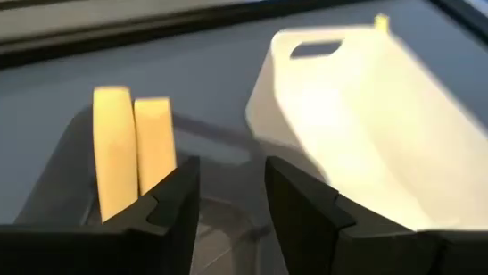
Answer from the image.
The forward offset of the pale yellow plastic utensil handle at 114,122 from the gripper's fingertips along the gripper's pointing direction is 2.9 centimeters.
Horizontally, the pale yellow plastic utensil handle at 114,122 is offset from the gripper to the left.
